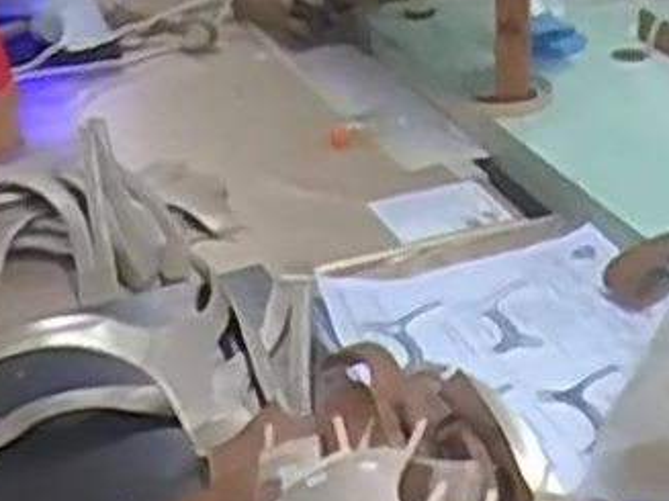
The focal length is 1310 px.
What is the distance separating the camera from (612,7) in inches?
47.95

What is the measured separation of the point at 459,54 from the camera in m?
1.234

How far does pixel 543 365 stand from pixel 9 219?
1.316ft

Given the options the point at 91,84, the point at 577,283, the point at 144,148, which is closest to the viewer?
the point at 577,283

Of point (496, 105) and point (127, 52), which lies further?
point (127, 52)

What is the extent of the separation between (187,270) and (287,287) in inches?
2.97

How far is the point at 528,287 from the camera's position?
2.784 feet

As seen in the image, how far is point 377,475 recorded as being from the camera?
1.613 feet

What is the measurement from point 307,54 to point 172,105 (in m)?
0.150

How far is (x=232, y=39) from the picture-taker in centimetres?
132.0

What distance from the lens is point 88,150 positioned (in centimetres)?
101.5

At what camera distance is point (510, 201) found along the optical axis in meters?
0.982

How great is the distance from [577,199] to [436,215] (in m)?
0.106

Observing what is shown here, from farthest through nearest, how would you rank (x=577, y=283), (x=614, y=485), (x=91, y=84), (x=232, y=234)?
(x=91, y=84), (x=232, y=234), (x=577, y=283), (x=614, y=485)

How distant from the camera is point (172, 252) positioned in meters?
0.876

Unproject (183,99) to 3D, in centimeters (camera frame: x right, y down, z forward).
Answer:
(-13.5, -13.5, 118.8)

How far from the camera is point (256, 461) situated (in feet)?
1.804

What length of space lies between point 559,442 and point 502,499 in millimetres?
224

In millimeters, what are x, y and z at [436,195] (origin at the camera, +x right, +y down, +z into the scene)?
(76, -41, 970)

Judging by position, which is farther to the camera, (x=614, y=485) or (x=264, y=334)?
(x=264, y=334)

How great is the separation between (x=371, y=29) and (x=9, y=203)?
0.452 meters

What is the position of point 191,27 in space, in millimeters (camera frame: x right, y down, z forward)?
(-145, -226, 1351)
